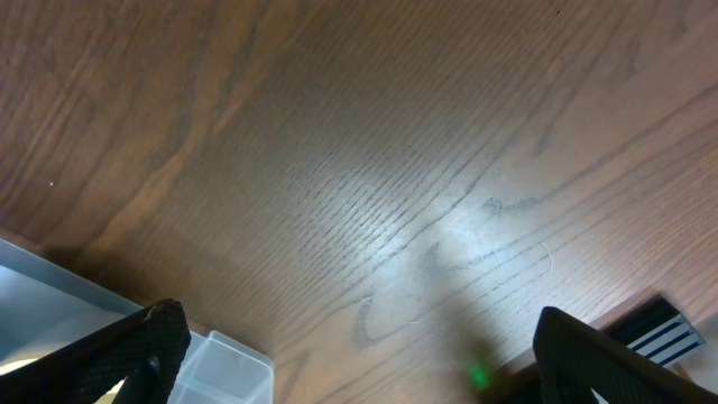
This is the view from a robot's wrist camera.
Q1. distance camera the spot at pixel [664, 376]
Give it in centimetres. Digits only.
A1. 6.1

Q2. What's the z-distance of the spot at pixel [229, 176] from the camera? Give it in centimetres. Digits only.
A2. 25.6

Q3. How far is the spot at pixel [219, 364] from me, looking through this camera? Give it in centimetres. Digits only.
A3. 32.8

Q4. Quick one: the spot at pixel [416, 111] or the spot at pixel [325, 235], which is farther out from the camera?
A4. spot at pixel [325, 235]

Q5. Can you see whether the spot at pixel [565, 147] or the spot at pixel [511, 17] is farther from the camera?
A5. spot at pixel [565, 147]

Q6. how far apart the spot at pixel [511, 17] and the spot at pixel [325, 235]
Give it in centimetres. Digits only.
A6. 19.2

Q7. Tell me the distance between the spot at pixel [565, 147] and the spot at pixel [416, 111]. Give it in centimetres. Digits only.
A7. 11.5

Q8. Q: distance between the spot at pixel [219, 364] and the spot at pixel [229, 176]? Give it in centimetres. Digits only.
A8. 18.3

